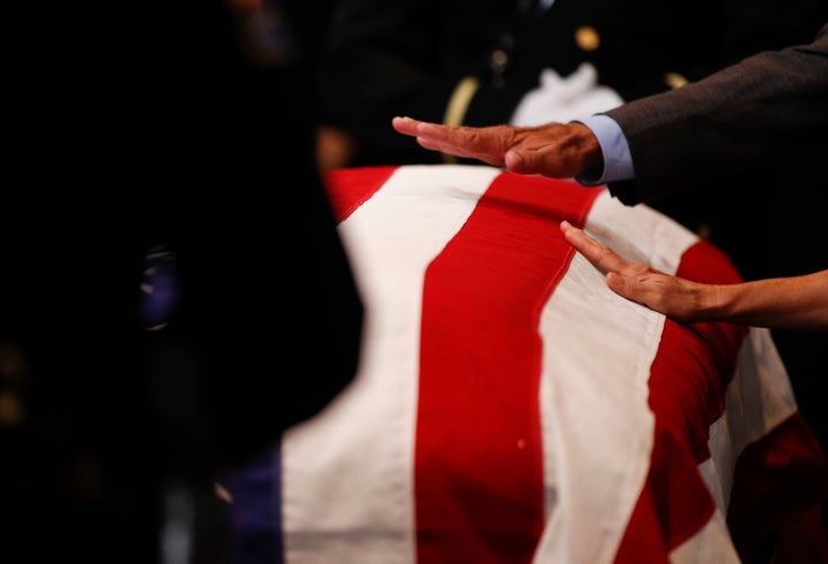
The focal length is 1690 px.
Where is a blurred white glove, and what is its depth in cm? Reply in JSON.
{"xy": [565, 98], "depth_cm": 188.1}
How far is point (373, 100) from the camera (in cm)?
206.4
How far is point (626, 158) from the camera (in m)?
1.52
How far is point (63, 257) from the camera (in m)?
0.99
